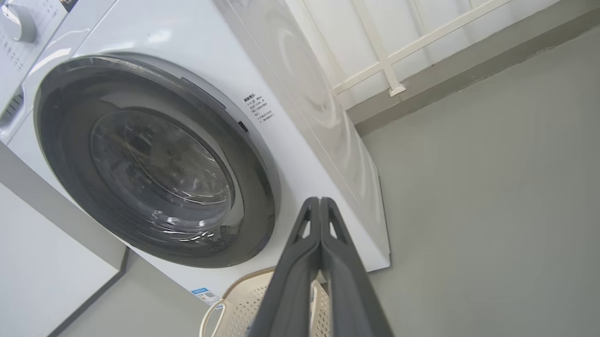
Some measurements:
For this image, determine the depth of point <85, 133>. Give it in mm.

487 mm.

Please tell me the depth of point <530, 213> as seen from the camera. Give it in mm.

496 mm.

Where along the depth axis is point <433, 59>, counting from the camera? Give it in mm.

1156 mm.

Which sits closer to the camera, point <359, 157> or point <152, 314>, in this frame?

Point <359, 157>.

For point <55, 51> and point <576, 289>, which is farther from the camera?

Point <55, 51>.

